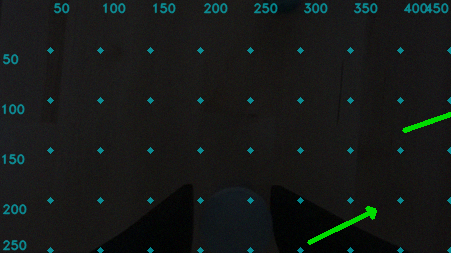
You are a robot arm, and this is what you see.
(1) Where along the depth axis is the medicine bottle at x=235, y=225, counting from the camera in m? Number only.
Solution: 0.097
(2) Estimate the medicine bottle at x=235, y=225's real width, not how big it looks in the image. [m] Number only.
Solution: 0.027
